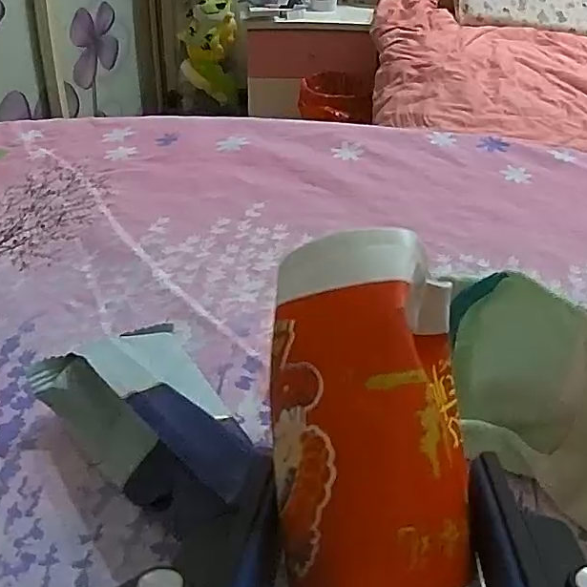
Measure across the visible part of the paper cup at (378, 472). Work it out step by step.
Physical size: about 3.5 cm
Edges: (274, 479), (469, 467)
Apparent size = sqrt((469 - 274)^2 + (479 - 467)^2) = 195 px
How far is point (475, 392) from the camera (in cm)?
20.4
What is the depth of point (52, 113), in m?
1.361
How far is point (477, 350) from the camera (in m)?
0.208
